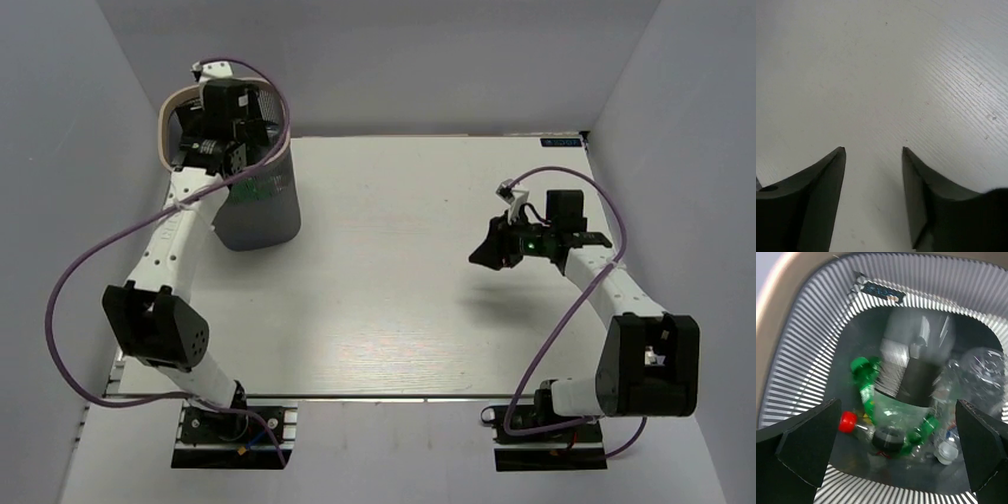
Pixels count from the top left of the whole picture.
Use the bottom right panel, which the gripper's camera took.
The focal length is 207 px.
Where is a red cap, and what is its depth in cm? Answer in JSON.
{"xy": [847, 420], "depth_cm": 27.7}
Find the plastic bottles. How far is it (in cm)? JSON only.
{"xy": [899, 409], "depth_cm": 27.3}
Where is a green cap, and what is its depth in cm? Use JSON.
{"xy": [859, 363], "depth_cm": 31.3}
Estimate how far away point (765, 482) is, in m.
0.071
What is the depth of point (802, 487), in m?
0.096
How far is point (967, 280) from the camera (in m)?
0.219
